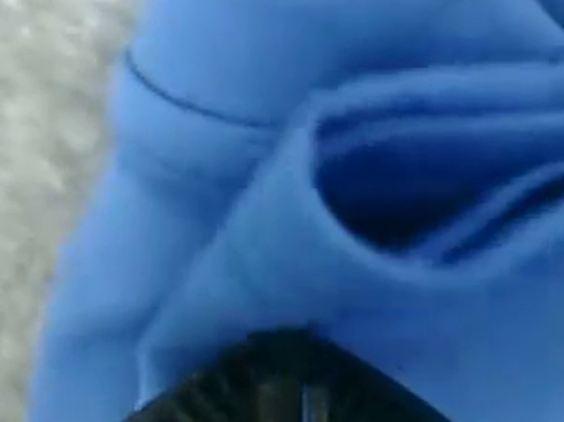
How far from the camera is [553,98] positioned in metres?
0.12

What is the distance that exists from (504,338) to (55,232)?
0.235 feet

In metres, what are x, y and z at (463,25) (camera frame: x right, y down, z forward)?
(0.024, -0.025, 0.114)

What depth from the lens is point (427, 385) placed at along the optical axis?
135 millimetres

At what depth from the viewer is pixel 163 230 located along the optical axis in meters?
0.12

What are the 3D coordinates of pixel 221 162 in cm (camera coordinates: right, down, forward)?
(-0.8, -0.7, 12.0)

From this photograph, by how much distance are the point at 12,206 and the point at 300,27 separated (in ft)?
0.17

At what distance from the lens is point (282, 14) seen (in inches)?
4.34

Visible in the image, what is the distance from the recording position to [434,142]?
4.65 inches

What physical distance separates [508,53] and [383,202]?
0.03 meters

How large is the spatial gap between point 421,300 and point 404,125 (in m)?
0.03

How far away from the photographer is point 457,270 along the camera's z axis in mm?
125

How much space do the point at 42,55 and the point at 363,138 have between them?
4.8 cm

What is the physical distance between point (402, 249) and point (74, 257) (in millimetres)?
50

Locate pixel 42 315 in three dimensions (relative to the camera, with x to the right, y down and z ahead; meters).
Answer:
(-0.037, 0.016, 0.136)

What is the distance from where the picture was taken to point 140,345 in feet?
0.43

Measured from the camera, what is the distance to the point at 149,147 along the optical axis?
12.0cm

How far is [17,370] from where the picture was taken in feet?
0.46
